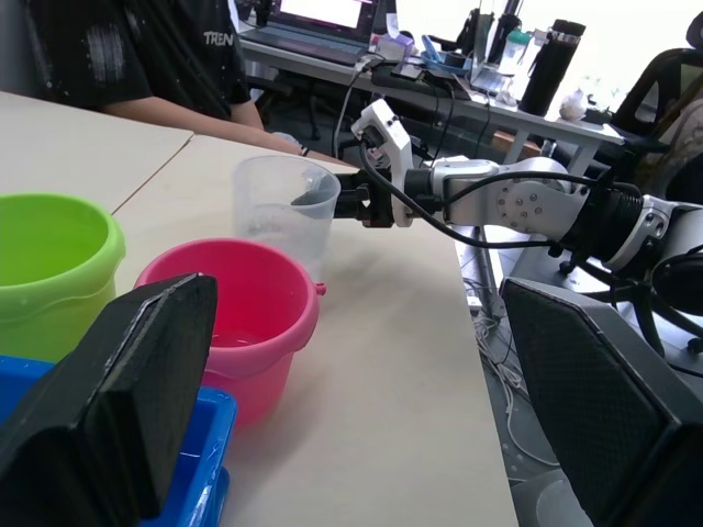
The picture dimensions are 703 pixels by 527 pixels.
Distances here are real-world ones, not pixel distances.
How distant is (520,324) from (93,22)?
957 mm

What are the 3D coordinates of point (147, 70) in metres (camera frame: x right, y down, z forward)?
(-0.399, -0.382, 0.868)

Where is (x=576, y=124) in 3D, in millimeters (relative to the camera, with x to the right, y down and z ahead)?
(631, -372, 1167)

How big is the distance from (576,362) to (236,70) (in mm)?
1023

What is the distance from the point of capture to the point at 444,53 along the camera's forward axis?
1352mm

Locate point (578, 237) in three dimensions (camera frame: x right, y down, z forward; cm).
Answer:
(20.4, -2.0, 37.4)

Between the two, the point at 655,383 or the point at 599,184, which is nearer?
the point at 655,383

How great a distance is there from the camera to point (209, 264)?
309 millimetres

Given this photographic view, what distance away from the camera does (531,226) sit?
388 mm

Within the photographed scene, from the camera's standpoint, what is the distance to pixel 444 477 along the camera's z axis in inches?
11.63

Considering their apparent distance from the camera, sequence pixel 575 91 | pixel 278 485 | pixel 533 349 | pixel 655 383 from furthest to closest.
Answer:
pixel 575 91, pixel 278 485, pixel 533 349, pixel 655 383

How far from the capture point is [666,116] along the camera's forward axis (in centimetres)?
140.2

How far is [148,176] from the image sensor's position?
56.9 centimetres

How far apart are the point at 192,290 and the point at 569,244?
37.7 centimetres

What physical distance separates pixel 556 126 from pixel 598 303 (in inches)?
48.76

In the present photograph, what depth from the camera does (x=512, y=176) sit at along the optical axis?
0.372 m

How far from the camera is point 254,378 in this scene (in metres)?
0.268

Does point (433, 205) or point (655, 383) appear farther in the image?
point (433, 205)

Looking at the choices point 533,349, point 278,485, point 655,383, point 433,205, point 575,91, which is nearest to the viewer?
point 655,383

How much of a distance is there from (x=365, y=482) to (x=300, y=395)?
3.05 inches

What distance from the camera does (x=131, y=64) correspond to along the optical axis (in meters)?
0.825

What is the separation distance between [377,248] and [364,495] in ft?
0.952

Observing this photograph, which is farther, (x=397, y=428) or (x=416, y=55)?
(x=416, y=55)
